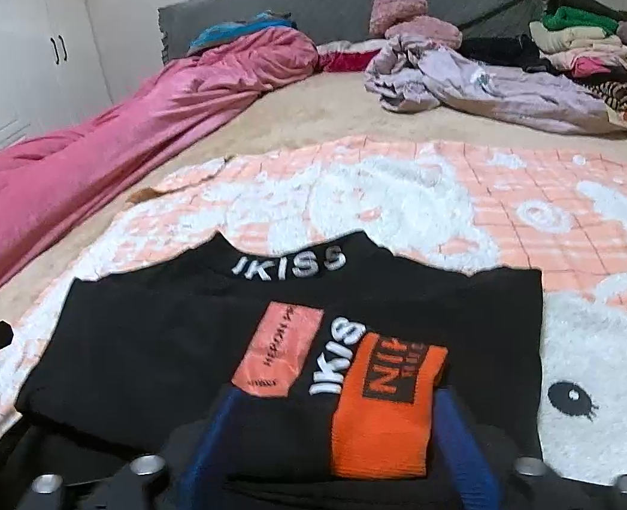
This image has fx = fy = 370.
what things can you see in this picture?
there's a folded top with lettering on it, some blankets, a pile of clothes, a bed with a headboard, a cabinet and parts of the gripper.

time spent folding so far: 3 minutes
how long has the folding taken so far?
3 minutes

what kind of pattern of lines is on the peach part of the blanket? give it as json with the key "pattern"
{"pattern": "grid"}

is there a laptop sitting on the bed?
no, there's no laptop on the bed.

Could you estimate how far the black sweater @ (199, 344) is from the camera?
0.240 m

